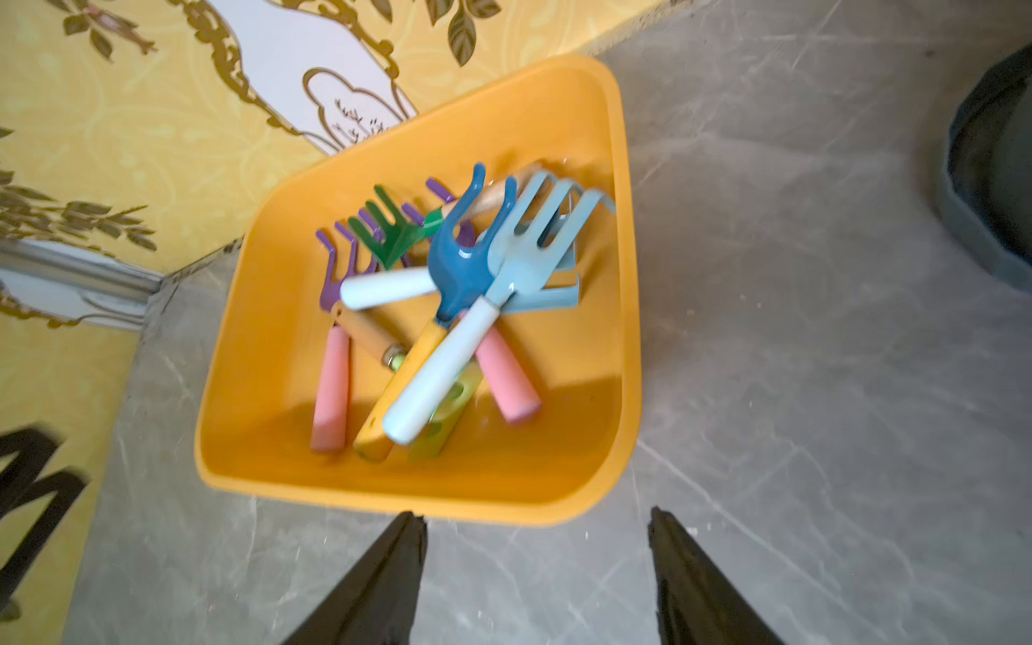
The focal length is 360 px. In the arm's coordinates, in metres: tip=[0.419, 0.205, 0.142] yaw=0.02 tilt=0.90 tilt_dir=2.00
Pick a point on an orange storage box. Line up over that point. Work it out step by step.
Orange storage box: pixel (542, 115)
Going straight down, the gripper lands at: (593, 506)
Error right in the image ~ -0.033 m
Error up in the image ~ 0.241 m
Image right, in the arm's axes = (cos(yaw), sin(yaw)) = (cos(0.02), sin(0.02)) = (1.000, 0.020)
Image up, in the arm's axes = (-sin(yaw), cos(yaw)) = (-0.020, 1.000)
Move = error right * image right + error up * image up = -0.033 * (1.000, 0.020) + 0.241 * (-0.020, 1.000) = (-0.038, 0.240) m
Goal = tip + move = (0.419, 0.205) + (-0.038, 0.240) = (0.381, 0.445) m
Length of the move = sqrt((-0.038)**2 + 0.240**2) = 0.243 m
Lined up already (within 0.02 m)? 0.243 >= 0.02, so no
